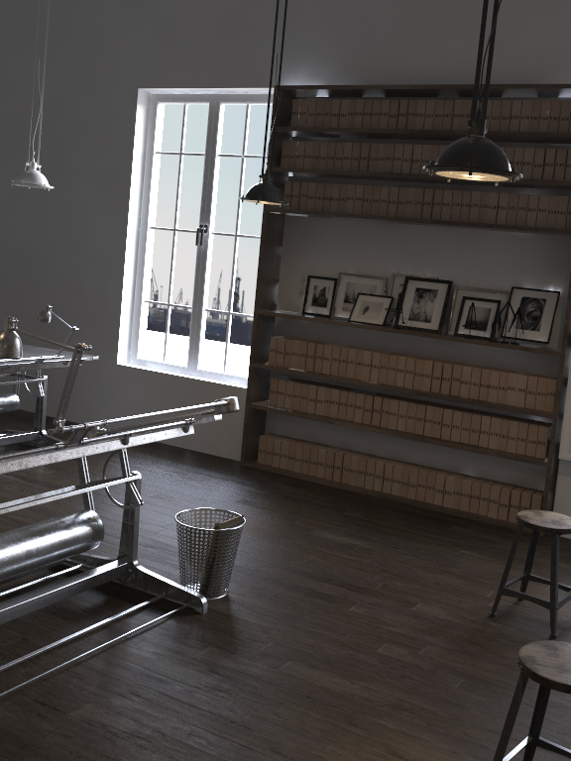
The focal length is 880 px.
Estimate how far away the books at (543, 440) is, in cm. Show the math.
Edges: (544, 425), (540, 458)
Physical size ≈ 23.0 cm
Apparent size = √((544 - 540)² + (458 - 425)²) = 33 px
Depth = focal length × physical size / apparent size = 880 × 23.0 / 33 = 613.3 cm
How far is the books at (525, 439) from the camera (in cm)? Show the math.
Edges: (528, 423), (524, 454)
Physical size ≈ 21.8 cm
Apparent size = √((528 - 524)² + (454 - 423)²) = 31 px
Depth = focal length × physical size / apparent size = 880 × 21.8 / 31 = 618.8 cm
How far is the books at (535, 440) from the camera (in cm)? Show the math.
Edges: (536, 423), (532, 456)
Physical size ≈ 23.0 cm
Apparent size = √((536 - 532)² + (456 - 423)²) = 33 px
Depth = focal length × physical size / apparent size = 880 × 23.0 / 33 = 613.3 cm
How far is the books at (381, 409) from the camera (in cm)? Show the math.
Edges: (381, 396), (378, 426)
Physical size ≈ 22.7 cm
Apparent size = √((381 - 378)² + (426 - 396)²) = 30 px
Depth = focal length × physical size / apparent size = 880 × 22.7 / 30 = 665.9 cm
